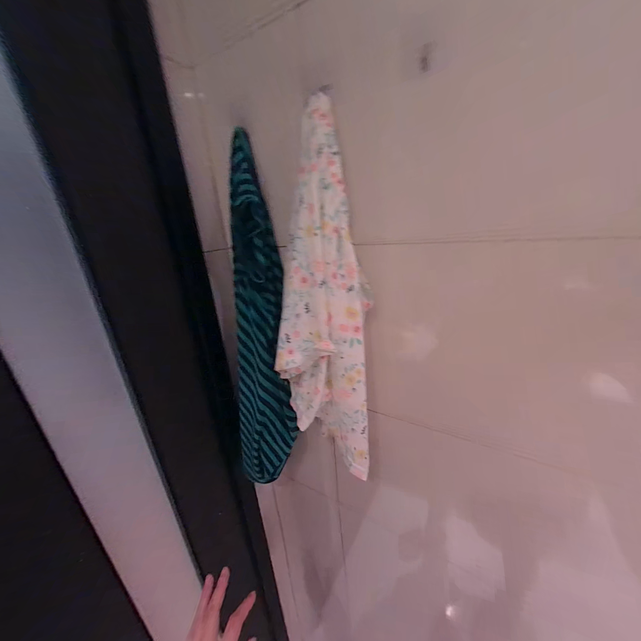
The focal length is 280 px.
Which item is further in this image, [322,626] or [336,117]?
[322,626]

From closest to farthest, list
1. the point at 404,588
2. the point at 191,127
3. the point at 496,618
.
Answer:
the point at 191,127 → the point at 496,618 → the point at 404,588

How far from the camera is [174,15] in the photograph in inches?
17.31

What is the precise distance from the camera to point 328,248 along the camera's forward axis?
0.380 metres

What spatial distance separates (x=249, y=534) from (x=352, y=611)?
2.920ft

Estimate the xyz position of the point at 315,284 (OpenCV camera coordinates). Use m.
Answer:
(-0.007, -0.049, 0.386)

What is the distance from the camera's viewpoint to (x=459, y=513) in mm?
1324

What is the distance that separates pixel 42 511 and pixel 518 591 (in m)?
1.517

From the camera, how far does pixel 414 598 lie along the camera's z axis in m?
1.224

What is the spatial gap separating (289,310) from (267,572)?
0.874 metres

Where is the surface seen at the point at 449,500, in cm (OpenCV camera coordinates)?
(63.9, 88.9, 138.0)

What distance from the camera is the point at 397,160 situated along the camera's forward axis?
0.418 m

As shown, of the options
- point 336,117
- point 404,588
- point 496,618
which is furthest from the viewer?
point 404,588

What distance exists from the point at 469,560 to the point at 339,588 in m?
0.574

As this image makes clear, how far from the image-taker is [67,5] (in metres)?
0.341

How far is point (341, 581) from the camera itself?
1.252 meters

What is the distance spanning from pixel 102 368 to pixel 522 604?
1.598 meters

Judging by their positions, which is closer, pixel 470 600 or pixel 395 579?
pixel 470 600

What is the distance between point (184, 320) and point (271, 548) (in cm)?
83.6

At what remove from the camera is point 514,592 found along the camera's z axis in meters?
1.058

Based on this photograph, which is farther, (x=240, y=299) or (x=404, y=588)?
(x=404, y=588)

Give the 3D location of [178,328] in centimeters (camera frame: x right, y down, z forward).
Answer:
(-26.1, 1.4, 51.6)

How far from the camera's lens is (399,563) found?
1.308m
